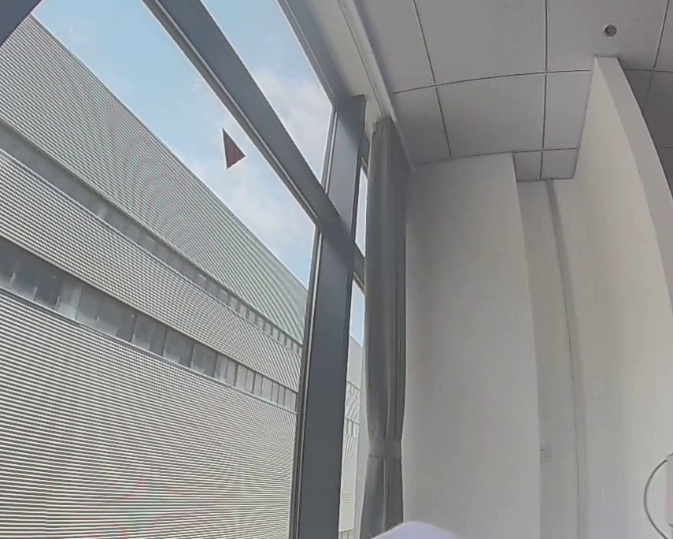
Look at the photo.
What's the z-distance of the surface at x=592, y=247 from the camera? -> ~2.12 metres
Which object has the greater depth, the surface at x=650, y=349 or the surface at x=484, y=278? -> the surface at x=484, y=278
How do the surface at x=367, y=348 and the surface at x=444, y=239 compare, which is closer to the camera? -> the surface at x=367, y=348
What's farther from the viewpoint: the surface at x=641, y=298 or the surface at x=568, y=247? -> the surface at x=568, y=247
Between the surface at x=484, y=278 and the surface at x=367, y=348, what's the distance? -> ~0.79 metres
